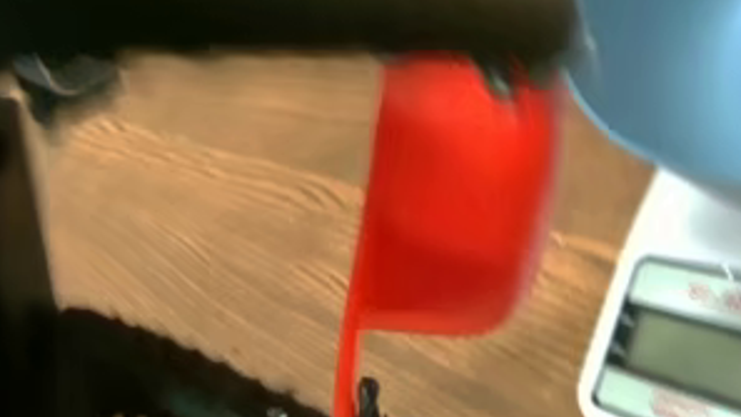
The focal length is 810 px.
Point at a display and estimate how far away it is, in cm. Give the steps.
Position in the image: (727, 365)
Edge pixels: (698, 390), (718, 331)
Apparent size = sqrt((718 - 698)^2 + (390 - 331)^2) = 62 px
True size: about 1.9 cm
Distance = focal length * true size / apparent size = 810 * 1.9 / 62 = 24.8 cm
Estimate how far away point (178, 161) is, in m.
0.650
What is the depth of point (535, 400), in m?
0.310
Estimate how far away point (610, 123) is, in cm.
22.2
